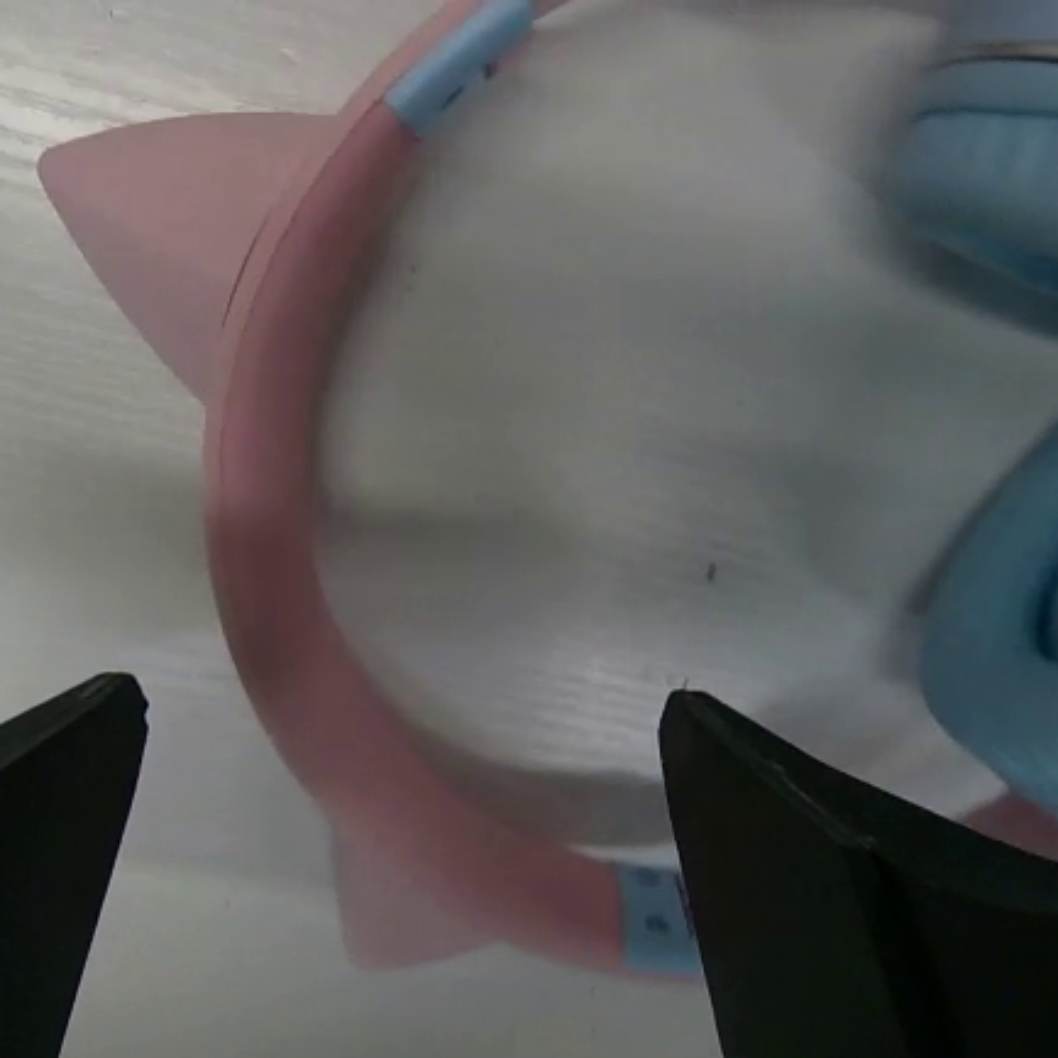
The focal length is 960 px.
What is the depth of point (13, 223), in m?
0.158
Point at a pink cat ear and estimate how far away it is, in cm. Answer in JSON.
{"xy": [160, 201], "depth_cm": 15.9}
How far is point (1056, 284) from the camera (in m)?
0.146
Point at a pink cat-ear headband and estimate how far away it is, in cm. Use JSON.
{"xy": [226, 226], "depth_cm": 16.1}
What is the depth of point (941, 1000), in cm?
6.6
